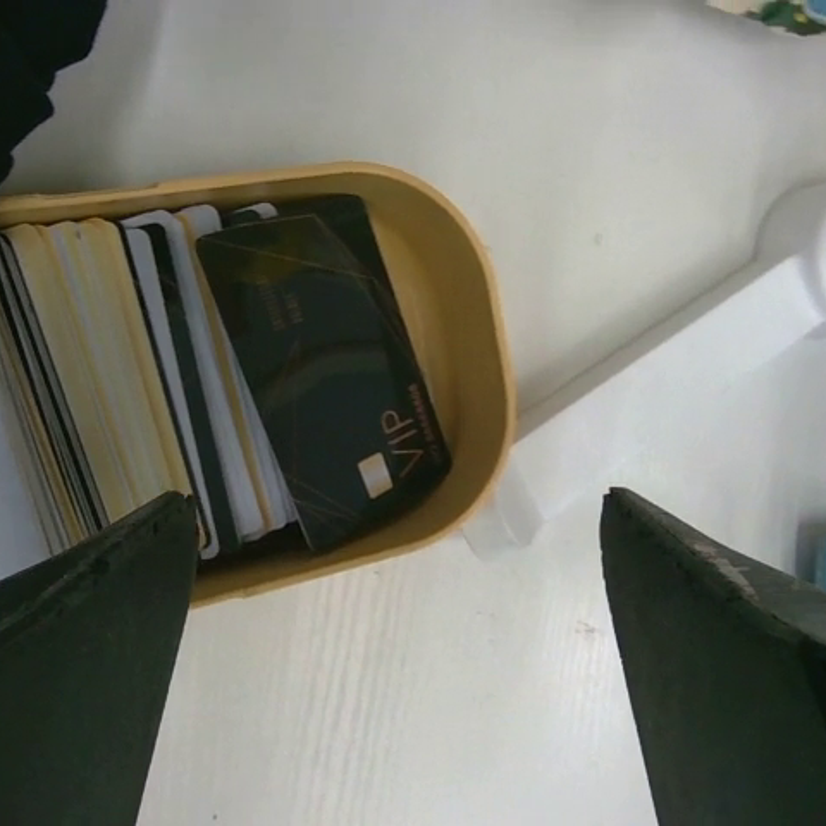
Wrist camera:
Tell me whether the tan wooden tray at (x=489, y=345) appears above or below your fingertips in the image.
above

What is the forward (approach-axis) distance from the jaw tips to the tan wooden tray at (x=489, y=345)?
~65 mm

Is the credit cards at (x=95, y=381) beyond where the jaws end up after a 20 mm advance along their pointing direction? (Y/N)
Y

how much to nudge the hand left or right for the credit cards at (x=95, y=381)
left by 72 mm

